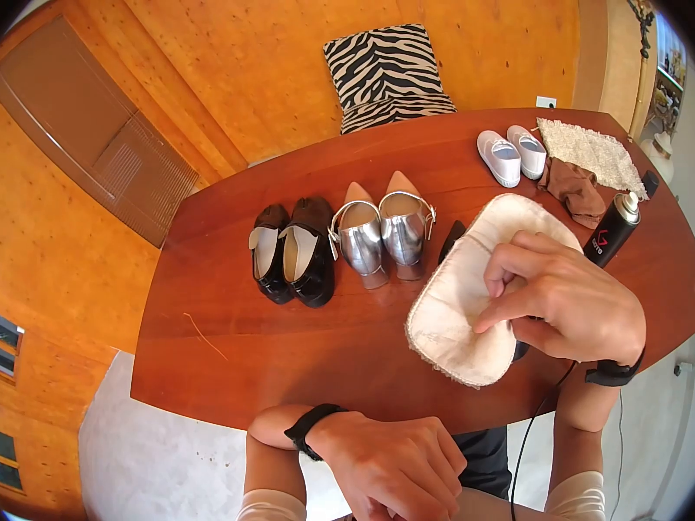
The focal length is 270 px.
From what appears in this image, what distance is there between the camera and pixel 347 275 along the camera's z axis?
491 millimetres

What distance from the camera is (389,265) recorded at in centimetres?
46.2

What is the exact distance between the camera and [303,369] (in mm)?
429

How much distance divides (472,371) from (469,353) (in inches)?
0.77

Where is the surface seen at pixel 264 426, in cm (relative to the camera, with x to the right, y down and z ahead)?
(-10.8, 21.7, 29.0)

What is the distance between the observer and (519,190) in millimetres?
461

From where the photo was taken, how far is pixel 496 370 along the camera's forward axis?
0.695 ft

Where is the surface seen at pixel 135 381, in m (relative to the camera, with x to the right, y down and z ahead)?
(-0.612, 0.342, 0.532)

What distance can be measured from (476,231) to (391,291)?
234 mm

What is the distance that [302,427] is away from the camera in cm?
21.1

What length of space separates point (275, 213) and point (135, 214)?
1586 mm

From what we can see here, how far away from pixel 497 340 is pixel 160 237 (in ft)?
7.15

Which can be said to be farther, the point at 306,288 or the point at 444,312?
the point at 306,288

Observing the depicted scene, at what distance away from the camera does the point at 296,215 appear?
55.9cm

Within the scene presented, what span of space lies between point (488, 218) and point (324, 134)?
79.03 inches

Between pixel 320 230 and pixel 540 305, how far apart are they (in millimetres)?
392

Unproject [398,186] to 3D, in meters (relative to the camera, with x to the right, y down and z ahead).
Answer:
(0.103, -0.148, 0.513)

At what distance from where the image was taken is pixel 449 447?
0.441 ft

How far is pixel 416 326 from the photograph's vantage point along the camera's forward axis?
0.25 meters

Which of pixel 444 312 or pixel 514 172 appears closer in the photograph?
pixel 444 312
